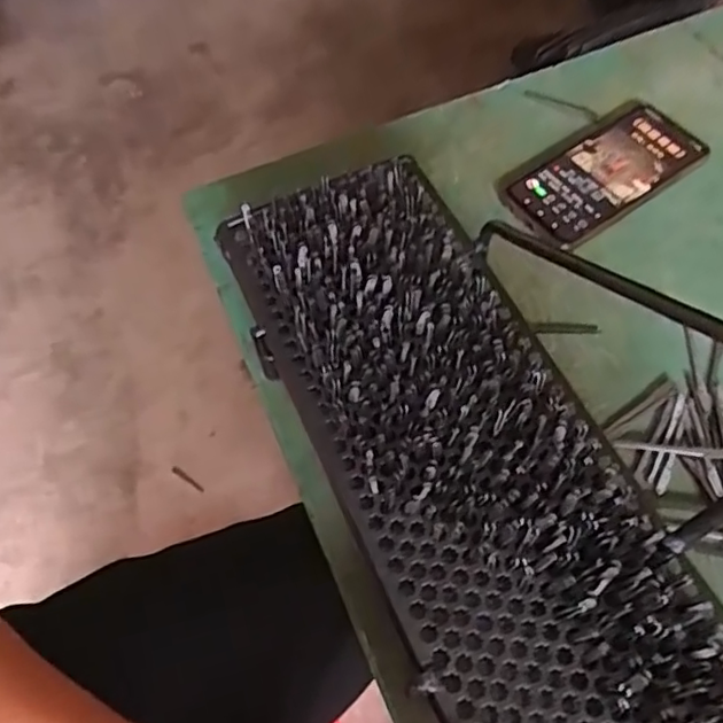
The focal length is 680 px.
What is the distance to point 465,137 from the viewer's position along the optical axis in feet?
1.862

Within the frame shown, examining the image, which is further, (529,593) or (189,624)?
(189,624)

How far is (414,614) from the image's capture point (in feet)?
1.047

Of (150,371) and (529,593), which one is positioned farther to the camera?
(150,371)

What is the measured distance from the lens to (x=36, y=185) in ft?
4.829

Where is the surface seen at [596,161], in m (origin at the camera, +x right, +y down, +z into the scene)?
(0.187, -0.159, 0.541)

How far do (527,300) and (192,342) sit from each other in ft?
2.729

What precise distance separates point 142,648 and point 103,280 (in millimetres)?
941

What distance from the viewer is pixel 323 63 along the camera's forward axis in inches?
55.02

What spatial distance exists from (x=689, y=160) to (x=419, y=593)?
0.418 m

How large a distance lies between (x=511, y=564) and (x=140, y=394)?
3.240 feet

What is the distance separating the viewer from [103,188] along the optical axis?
4.781 feet

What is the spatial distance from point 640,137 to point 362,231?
0.913 ft

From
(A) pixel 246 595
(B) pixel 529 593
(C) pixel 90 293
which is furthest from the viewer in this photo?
(C) pixel 90 293

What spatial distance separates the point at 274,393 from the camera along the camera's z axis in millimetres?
454

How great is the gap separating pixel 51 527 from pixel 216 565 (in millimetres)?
682

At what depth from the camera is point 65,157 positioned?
5.005 feet

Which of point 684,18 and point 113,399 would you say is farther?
point 113,399

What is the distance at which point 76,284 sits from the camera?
4.304 ft

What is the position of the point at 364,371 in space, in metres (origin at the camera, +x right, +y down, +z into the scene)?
(0.002, 0.006, 0.372)

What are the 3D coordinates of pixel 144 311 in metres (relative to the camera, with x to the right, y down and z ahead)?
(-0.397, -0.090, 1.242)

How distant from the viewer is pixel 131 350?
122.4cm

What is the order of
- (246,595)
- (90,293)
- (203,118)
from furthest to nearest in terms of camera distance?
1. (203,118)
2. (90,293)
3. (246,595)
